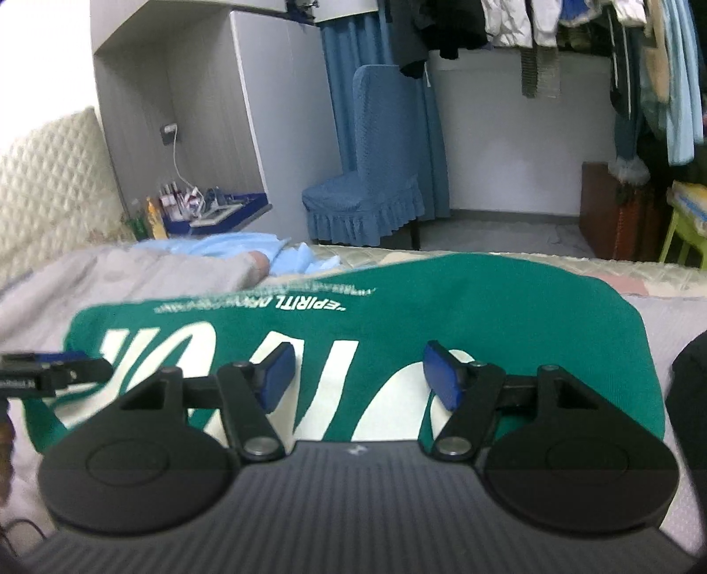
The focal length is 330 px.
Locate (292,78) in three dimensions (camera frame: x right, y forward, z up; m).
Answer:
(-0.302, 1.310, 0.917)

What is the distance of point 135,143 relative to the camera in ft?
3.481

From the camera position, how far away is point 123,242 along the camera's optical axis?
1.029 metres

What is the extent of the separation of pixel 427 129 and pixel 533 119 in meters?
0.656

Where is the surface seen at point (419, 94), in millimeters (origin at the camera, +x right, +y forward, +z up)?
(276, 1266, 794)

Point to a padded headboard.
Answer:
[44, 186]

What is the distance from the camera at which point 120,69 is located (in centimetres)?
88.1

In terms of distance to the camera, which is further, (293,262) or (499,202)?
(499,202)

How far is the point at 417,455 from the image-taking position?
0.179ft

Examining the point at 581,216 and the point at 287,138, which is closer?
the point at 287,138

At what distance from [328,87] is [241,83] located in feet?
2.311

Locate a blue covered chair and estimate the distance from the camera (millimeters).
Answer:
(366,194), 1246 millimeters

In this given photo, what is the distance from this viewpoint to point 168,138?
1.215 m

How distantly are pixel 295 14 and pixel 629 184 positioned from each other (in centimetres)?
177.8

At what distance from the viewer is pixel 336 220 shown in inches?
55.84

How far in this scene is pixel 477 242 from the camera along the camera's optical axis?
5.549ft

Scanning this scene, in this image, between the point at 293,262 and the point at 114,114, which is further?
the point at 114,114

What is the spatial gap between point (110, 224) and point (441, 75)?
5.845 feet

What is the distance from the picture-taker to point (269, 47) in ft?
3.692

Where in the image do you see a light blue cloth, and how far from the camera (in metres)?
(293, 260), 0.519 metres
